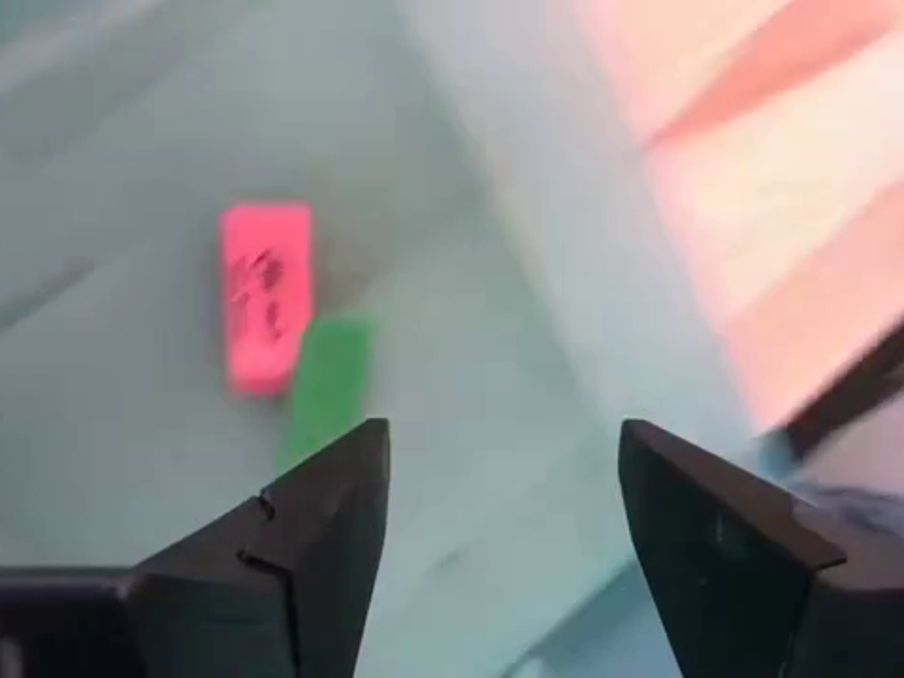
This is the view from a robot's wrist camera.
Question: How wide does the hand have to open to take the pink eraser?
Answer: ~1.0 inches

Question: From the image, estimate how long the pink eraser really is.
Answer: ~2.2 inches

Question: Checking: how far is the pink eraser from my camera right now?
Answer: ~6.6 inches

